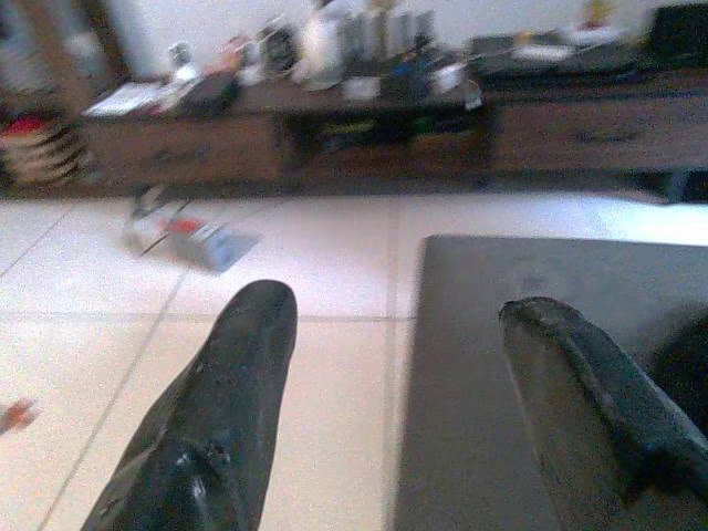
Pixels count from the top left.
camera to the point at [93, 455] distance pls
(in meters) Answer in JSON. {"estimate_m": 0.865}
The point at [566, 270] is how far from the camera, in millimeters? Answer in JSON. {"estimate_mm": 573}
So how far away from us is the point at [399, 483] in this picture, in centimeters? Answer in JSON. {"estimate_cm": 41.4}
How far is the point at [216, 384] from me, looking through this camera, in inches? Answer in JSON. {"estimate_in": 2.5}
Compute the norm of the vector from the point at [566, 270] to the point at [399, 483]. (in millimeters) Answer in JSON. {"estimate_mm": 345}
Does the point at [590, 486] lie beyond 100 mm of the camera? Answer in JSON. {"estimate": false}
